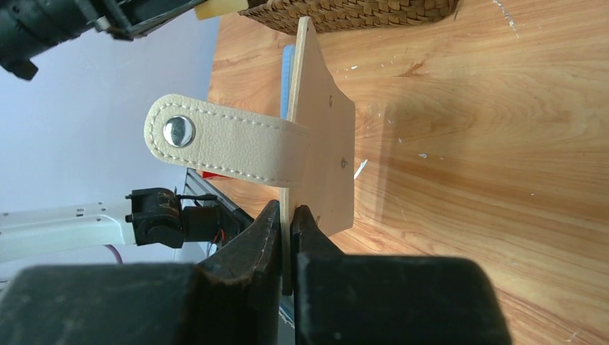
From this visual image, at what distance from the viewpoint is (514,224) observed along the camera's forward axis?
17.7 centimetres

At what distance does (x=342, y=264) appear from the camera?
0.03 meters

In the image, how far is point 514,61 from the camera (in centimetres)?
18.6

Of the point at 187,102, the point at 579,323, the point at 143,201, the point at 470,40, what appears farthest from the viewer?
the point at 143,201

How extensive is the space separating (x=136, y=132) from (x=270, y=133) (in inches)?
28.97

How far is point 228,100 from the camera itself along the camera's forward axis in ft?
2.00

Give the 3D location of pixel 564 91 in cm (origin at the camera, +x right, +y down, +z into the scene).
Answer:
(14.2, -4.3, 16.4)

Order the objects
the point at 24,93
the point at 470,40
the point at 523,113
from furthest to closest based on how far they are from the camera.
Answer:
the point at 24,93 → the point at 470,40 → the point at 523,113

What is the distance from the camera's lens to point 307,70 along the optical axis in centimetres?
12.4

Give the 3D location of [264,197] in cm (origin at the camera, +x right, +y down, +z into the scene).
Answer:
(-5.3, 3.8, 44.2)

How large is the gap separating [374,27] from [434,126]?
0.12 metres

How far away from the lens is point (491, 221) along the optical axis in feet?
0.62

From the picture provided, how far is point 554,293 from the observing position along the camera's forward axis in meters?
0.16

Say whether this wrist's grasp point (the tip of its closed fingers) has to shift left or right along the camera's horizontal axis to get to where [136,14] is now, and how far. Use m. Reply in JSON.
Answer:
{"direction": "left", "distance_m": 0.149}

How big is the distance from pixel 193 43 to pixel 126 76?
17.1 centimetres

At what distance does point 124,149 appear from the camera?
72.0cm

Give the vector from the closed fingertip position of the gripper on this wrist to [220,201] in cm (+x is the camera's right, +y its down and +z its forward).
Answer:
(-14.6, 4.0, 43.2)

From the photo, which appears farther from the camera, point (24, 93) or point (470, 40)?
point (24, 93)

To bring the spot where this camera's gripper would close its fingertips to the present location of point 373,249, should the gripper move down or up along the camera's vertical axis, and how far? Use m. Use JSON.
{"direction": "down", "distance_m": 0.049}

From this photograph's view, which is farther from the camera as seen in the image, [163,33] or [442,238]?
[163,33]

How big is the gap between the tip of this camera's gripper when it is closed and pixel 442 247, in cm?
12.7

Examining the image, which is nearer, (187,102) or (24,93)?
(187,102)

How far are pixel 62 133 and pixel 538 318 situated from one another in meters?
0.82

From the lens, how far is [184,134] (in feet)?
0.31

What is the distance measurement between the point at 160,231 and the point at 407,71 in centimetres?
40.6

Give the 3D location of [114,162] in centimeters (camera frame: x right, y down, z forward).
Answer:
(-43.8, -1.9, 71.6)
